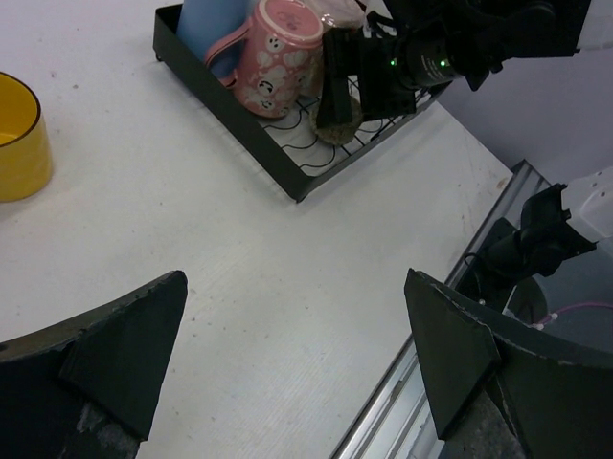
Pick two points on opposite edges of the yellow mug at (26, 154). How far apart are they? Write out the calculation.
True span ≈ 10.1 cm
Edges: (26, 86), (26, 196)
Apparent span = 196 − 86 = 110 px
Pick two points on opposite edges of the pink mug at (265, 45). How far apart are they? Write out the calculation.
True span ≈ 9.2 cm
Edges: (244, 23), (301, 83)
Apparent span = √((301 − 244)² + (83 − 23)²) = 83 px
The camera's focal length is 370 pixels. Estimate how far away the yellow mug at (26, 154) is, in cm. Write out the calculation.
Depth = focal length × true span ÷ apparent span = 370 × 10.1 ÷ 110 = 34.0 cm
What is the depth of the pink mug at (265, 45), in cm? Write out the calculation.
Depth = focal length × true span ÷ apparent span = 370 × 9.2 ÷ 83 = 41.0 cm
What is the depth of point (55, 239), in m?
0.35
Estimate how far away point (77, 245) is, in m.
0.36
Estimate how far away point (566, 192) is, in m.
0.44
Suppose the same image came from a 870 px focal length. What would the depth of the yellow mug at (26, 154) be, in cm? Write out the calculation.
Depth = focal length × true span ÷ apparent span = 870 × 10.1 ÷ 110 = 79.9 cm
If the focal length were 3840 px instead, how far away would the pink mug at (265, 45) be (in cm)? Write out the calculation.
Depth = focal length × true span ÷ apparent span = 3840 × 9.2 ÷ 83 = 425.6 cm
